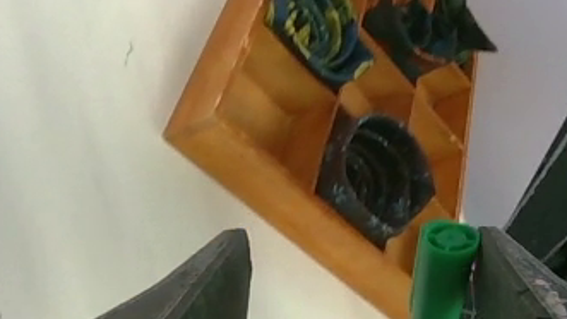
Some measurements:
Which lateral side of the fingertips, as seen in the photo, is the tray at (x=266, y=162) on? Left.
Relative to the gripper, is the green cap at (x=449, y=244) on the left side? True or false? False.
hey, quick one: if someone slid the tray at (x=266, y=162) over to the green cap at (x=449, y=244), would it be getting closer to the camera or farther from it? Closer.
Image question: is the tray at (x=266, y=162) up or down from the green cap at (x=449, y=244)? Up.
